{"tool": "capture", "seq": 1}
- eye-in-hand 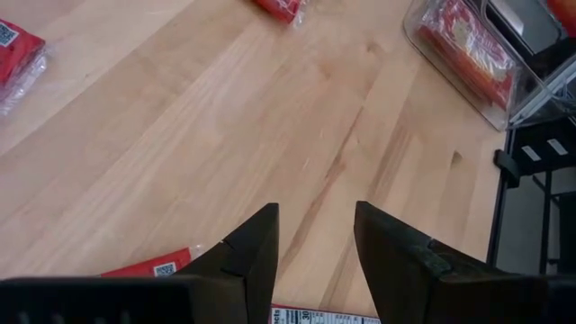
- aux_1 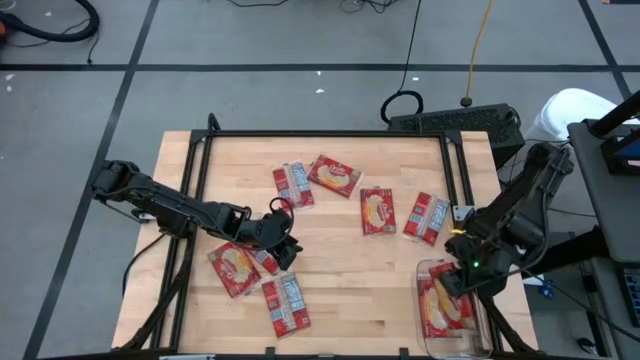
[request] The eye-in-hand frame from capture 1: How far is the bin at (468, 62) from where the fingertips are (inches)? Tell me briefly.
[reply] My estimate: 14.8 in.
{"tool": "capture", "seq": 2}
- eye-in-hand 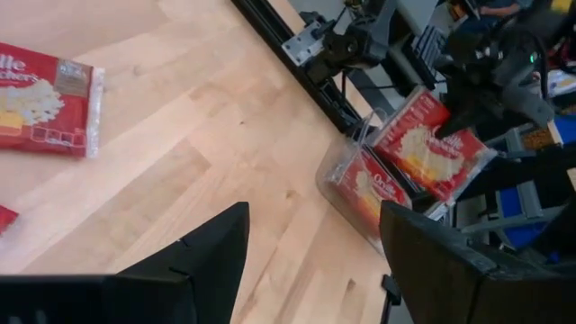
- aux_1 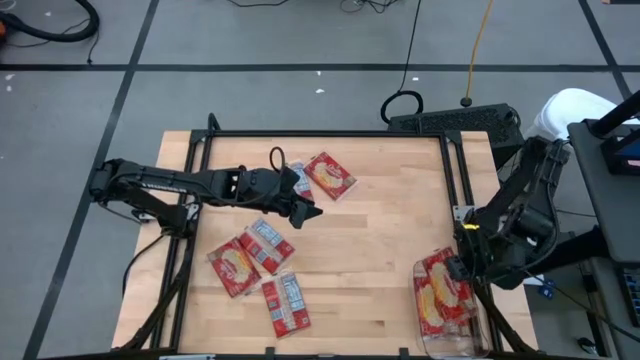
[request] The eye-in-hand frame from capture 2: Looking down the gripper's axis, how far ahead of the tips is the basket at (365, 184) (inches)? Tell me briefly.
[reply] It's 13.7 in.
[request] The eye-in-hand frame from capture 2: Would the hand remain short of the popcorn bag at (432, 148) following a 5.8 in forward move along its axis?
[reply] Yes
